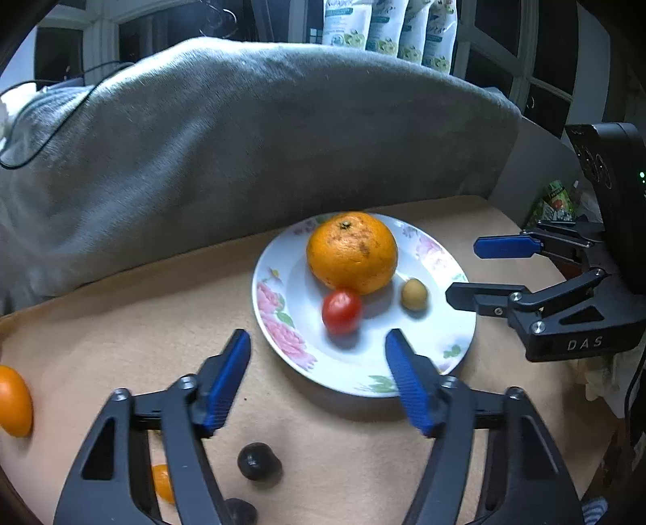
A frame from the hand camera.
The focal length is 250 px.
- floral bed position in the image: Not found
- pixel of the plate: (x=460, y=323)
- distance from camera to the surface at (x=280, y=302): 0.180 meters
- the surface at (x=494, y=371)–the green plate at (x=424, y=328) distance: No green plate visible
